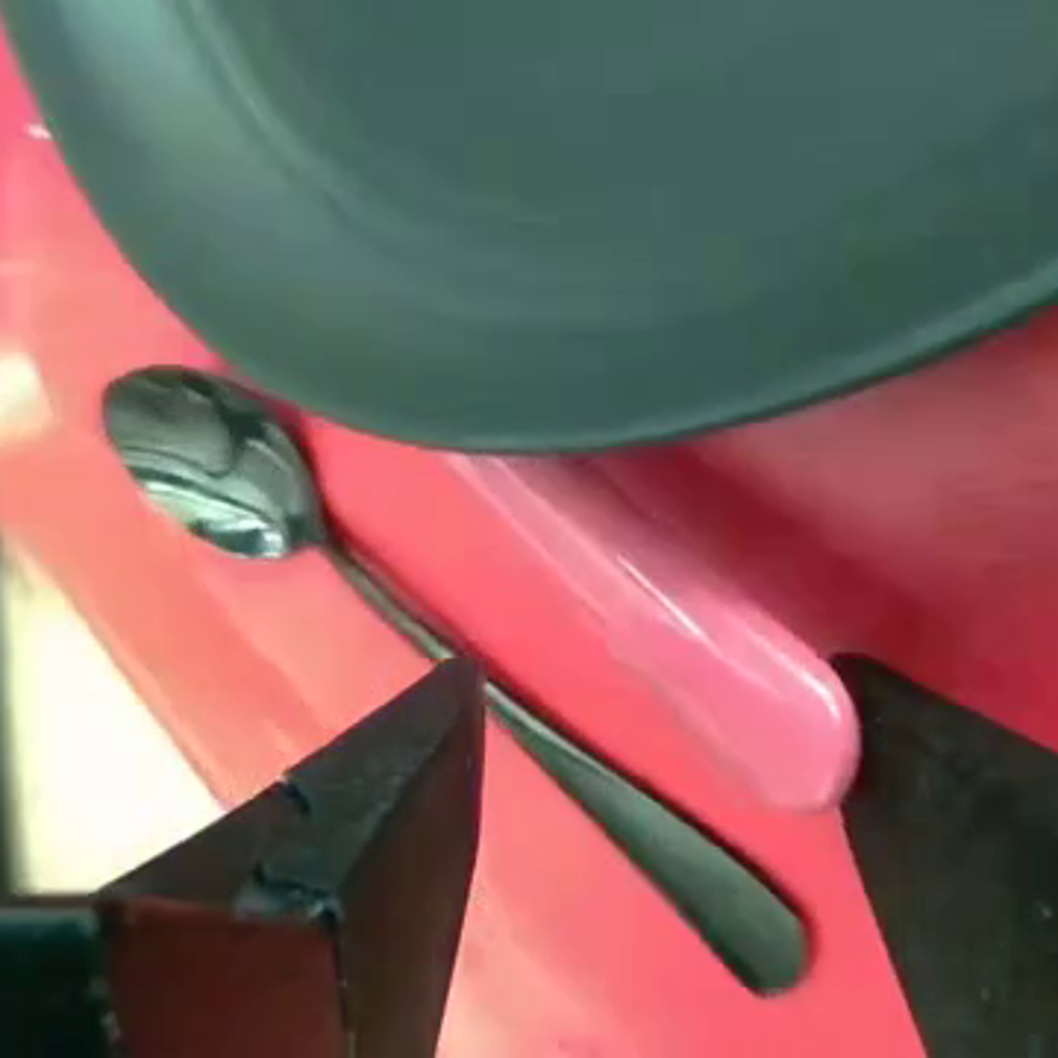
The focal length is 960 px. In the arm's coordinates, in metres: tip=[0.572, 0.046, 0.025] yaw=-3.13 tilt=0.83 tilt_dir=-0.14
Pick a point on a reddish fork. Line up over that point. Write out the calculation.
Reddish fork: pixel (650, 636)
Going straight down, the gripper lands at: (673, 691)
Offset right in the image ≈ -0.003 m
Offset up in the image ≈ 0.006 m
Image right, in the arm's axes = (cos(yaw), sin(yaw)) = (cos(-3.13), sin(-3.13)) = (-1.000, -0.012)
Image up, in the arm's axes = (-sin(yaw), cos(yaw)) = (0.012, -1.000)
Move = offset right × image right + offset up × image up = -0.003 × (-1.000, -0.012) + 0.006 × (0.012, -1.000) = (0.003, -0.006) m
New position = tip + move = (0.572, 0.046) + (0.003, -0.006) = (0.575, 0.040) m
Distance to move = √(0.003² + (-0.006)²) = 0.007 m
Lined up before the move (within 0.02 m)? 0.007 < 0.02, so yes
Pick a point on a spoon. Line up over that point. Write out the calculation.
Spoon: pixel (218, 474)
Going straight down, the gripper lands at: (673, 691)
Offset right in the image ≈ -0.113 m
Offset up in the image ≈ 0.010 m
Image right, in the arm's axes = (cos(yaw), sin(yaw)) = (cos(-3.13), sin(-3.13)) = (-1.000, -0.012)
Image up, in the arm's axes = (-sin(yaw), cos(yaw)) = (0.012, -1.000)
Move = offset right × image right + offset up × image up = -0.113 × (-1.000, -0.012) + 0.010 × (0.012, -1.000) = (0.113, -0.009) m
New position = tip + move = (0.572, 0.046) + (0.113, -0.009) = (0.685, 0.037) m
Distance to move = √(0.113² + (-0.009)²) = 0.113 m
Lined up before the move (within 0.02 m)? 0.113 ≥ 0.02, so no
